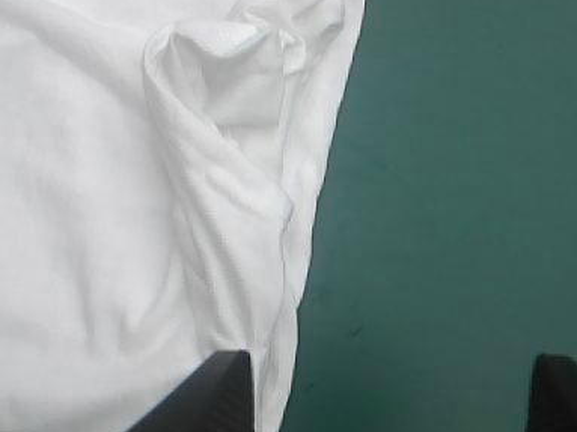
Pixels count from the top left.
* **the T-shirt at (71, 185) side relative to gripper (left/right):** Left.
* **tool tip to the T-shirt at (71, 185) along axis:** 21.5 cm.
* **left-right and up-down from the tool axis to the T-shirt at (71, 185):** Left 14.2 cm, then down 3.5 cm.
